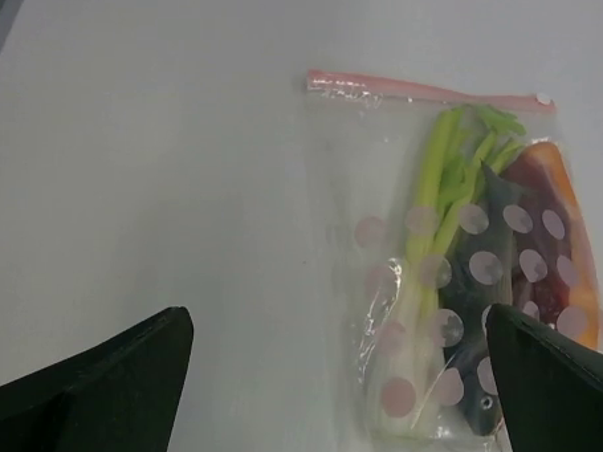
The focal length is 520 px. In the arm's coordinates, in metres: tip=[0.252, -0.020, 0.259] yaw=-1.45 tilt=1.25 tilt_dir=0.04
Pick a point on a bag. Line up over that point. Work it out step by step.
Bag: at (447, 202)
Where the gripper would land: (257, 397)
Offset right in the image: about 0.144 m
Offset up in the image: about 0.157 m
Image right, in the arm's axes = (cos(yaw), sin(yaw)) = (cos(-1.45), sin(-1.45)) = (0.121, -0.993)
Image up, in the arm's axes = (-sin(yaw), cos(yaw)) = (0.993, 0.121)
Move = offset right * image right + offset up * image up = 0.144 * (0.121, -0.993) + 0.157 * (0.993, 0.121) = (0.173, -0.124) m
Target = tip + move = (0.252, -0.020) + (0.173, -0.124) = (0.425, -0.144) m
Distance to move = sqrt(0.173^2 + (-0.124)^2) = 0.213 m
Lined up already (within 0.02 m)? 0.213 >= 0.02, so no
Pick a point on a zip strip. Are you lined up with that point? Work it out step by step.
Zip strip: at (343, 85)
Where the gripper would land: (257, 397)
Offset right in the image: about 0.062 m
Offset up in the image: about 0.277 m
Image right, in the arm's axes = (cos(yaw), sin(yaw)) = (cos(-1.45), sin(-1.45)) = (0.121, -0.993)
Image up, in the arm's axes = (-sin(yaw), cos(yaw)) = (0.993, 0.121)
Move = offset right * image right + offset up * image up = 0.062 * (0.121, -0.993) + 0.277 * (0.993, 0.121) = (0.283, -0.028) m
Target = tip + move = (0.252, -0.020) + (0.283, -0.028) = (0.535, -0.048) m
Distance to move = sqrt(0.283^2 + (-0.028)^2) = 0.284 m
Lined up (within 0.02 m)? 0.284 >= 0.02, so no
